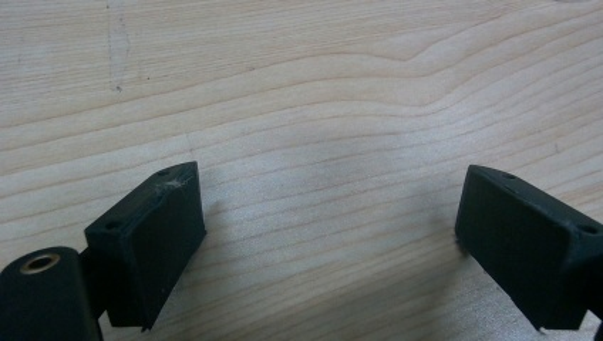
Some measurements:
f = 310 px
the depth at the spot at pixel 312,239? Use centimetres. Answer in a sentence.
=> From where the picture was taken, the spot at pixel 312,239 is about 10.2 cm away.
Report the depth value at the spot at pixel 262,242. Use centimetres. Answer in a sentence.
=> Measured from the camera, the spot at pixel 262,242 is 10.1 cm away.
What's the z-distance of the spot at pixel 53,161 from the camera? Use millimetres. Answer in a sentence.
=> The spot at pixel 53,161 appears at a camera distance of 113 mm.
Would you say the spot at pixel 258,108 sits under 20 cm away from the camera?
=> Yes
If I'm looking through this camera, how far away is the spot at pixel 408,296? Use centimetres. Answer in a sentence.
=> The camera is separated from the spot at pixel 408,296 by 9.4 cm.
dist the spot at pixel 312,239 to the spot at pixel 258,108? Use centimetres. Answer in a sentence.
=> Between the spot at pixel 312,239 and the spot at pixel 258,108, the distance is 5.7 cm.
